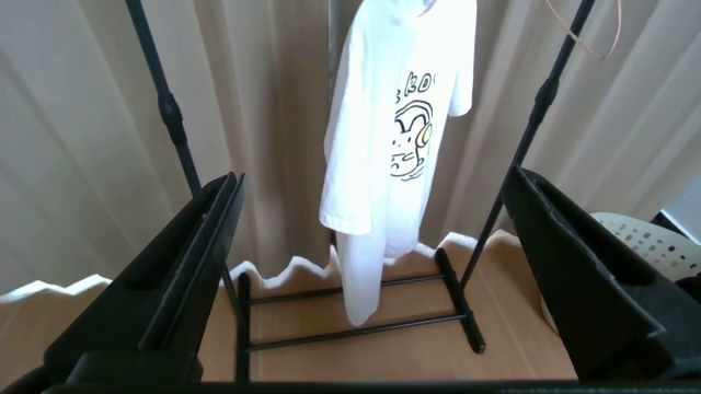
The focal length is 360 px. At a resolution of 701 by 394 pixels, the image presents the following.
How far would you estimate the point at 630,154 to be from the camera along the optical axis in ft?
4.073

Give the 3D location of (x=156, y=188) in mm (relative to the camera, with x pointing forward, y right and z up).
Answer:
(995, -529, 25)

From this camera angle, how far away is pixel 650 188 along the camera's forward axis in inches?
55.63

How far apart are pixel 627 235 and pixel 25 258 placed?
1969 mm

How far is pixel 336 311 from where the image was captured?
1.276m

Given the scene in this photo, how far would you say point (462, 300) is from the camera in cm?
126.7

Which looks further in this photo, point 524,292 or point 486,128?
point 524,292

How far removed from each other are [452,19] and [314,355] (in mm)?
1025

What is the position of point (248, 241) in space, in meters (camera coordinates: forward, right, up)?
(1.225, -0.336, -0.148)

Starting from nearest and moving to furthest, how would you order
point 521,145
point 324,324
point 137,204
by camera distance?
point 521,145 → point 137,204 → point 324,324

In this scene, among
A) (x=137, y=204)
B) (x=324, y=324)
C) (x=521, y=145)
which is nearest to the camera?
(x=521, y=145)

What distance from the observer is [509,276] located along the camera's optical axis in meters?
1.387

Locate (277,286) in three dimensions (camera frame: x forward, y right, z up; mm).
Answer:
(1348, -259, -331)

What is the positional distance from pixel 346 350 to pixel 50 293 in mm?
1105

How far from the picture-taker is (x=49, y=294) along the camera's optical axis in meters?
1.311

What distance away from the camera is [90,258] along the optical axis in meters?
1.182

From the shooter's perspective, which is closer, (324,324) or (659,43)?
(659,43)

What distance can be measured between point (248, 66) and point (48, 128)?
48.8 cm

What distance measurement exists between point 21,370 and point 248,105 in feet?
3.694

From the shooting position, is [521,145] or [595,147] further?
[595,147]

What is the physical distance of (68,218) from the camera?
3.402ft

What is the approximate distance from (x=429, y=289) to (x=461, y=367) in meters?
0.285

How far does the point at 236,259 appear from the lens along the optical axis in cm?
133.5
